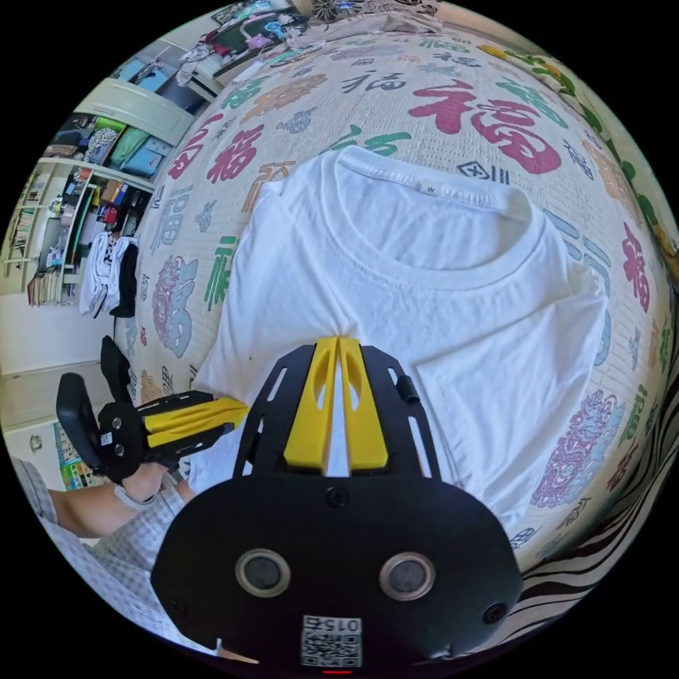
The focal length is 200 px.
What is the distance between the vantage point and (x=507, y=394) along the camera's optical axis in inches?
4.85

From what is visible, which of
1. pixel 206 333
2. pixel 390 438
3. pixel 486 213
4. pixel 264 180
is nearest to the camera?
pixel 390 438

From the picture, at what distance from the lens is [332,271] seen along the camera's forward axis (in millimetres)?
161

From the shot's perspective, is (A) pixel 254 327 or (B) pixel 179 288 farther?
(B) pixel 179 288

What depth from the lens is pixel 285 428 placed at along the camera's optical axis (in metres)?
0.07

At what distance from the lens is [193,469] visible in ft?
0.95

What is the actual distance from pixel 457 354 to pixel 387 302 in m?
0.07

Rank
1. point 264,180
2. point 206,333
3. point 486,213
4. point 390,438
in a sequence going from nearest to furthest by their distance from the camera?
1. point 390,438
2. point 486,213
3. point 264,180
4. point 206,333

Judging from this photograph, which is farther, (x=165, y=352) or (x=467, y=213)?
(x=165, y=352)

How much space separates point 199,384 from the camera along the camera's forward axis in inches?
9.37

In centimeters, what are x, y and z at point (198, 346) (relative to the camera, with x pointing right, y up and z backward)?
(-19.2, -0.3, -23.4)

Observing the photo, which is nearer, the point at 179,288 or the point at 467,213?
the point at 467,213

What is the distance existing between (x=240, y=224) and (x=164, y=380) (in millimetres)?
312

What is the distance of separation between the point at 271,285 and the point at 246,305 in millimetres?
39

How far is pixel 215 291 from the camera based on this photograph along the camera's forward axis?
0.704 ft

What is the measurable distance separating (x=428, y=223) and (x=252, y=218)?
7.20 inches

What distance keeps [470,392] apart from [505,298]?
0.257 feet

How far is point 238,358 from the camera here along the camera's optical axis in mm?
207

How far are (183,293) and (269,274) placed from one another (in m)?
0.18

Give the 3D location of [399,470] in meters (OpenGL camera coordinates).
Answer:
(0.019, -0.040, -0.055)

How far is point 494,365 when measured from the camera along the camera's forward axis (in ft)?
0.41

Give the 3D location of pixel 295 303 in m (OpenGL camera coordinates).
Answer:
(-0.039, 0.037, -0.175)

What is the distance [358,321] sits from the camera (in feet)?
0.52
